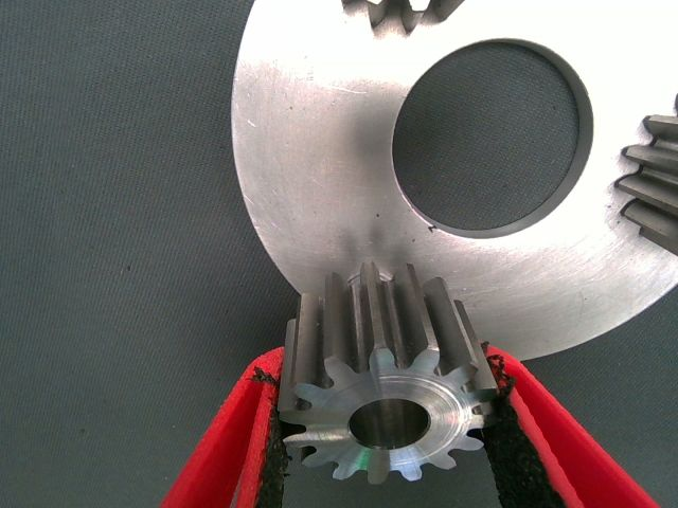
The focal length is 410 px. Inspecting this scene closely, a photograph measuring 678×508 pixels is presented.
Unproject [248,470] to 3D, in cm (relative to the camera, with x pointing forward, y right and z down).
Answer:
(6.4, -1.5, 3.5)

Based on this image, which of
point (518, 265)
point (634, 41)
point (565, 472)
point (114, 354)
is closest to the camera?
point (565, 472)

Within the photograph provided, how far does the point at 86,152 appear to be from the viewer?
0.120m

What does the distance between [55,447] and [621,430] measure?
8.71 inches

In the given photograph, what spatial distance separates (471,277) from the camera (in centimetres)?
11.9

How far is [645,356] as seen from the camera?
0.440 feet

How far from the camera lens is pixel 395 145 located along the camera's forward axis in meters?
0.111

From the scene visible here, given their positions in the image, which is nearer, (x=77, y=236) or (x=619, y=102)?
(x=619, y=102)

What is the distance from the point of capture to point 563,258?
0.115 m

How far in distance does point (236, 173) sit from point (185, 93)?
0.99 inches

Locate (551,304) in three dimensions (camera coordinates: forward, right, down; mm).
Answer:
(120, 61, 17)

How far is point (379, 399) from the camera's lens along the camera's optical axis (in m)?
0.081

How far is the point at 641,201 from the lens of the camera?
104 mm

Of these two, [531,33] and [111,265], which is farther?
[111,265]

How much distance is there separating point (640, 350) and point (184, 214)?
0.154 meters

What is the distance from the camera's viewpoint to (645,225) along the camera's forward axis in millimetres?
100

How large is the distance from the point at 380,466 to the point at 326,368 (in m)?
0.029

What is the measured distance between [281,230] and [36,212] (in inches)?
3.16

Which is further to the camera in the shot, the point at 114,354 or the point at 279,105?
the point at 114,354

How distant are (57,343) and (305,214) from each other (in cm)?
10.7

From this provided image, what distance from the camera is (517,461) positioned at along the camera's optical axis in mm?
72

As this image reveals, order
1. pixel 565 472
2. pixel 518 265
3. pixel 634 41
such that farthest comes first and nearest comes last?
pixel 518 265 > pixel 634 41 > pixel 565 472

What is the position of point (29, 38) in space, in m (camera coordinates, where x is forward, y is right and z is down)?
(0.110, -0.086, -0.057)
